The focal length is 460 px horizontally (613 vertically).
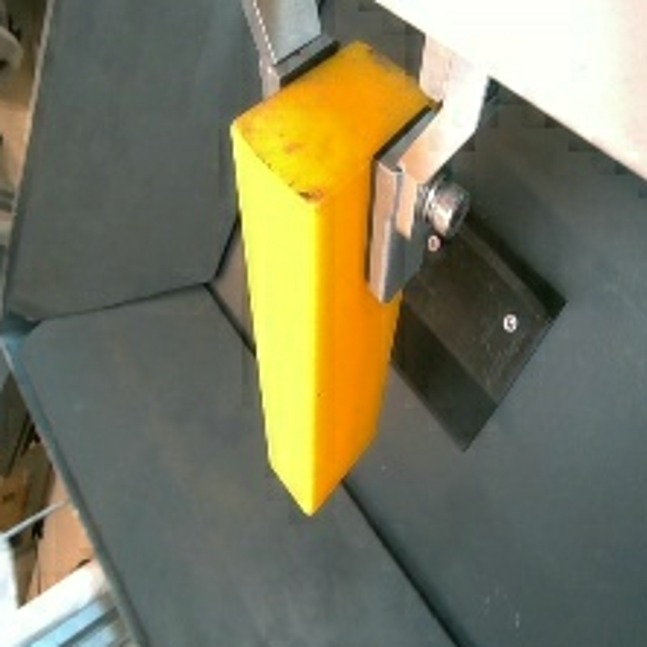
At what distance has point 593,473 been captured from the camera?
0.326 meters

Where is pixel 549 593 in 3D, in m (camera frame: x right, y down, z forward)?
(0.176, 0.157, 0.351)

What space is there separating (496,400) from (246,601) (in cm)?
25.7

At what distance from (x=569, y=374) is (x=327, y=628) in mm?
257

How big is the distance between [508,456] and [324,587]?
184mm

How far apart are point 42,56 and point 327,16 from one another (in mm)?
269

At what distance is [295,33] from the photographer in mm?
128

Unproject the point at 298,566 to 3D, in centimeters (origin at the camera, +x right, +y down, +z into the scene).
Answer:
(-2.3, 16.8, 41.9)

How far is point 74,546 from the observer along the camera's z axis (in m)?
2.231

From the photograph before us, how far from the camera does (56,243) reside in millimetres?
495

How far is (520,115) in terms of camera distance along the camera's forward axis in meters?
0.331

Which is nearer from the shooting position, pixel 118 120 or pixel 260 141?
pixel 260 141

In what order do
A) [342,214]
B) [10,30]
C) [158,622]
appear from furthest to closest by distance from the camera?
[10,30] → [158,622] → [342,214]

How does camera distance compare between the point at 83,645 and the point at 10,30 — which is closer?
the point at 83,645

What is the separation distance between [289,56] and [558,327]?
0.910 ft

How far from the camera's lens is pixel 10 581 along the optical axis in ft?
1.333

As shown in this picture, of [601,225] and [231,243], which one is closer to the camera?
[601,225]

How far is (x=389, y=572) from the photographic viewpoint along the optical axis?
0.413m

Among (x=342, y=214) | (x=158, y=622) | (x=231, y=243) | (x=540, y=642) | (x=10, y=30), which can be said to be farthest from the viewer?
(x=10, y=30)

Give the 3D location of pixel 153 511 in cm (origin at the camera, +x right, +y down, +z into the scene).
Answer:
(-16.7, 13.8, 44.5)

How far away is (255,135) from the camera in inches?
4.68

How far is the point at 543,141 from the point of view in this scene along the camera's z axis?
0.324 meters

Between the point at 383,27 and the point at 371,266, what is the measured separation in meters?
0.308
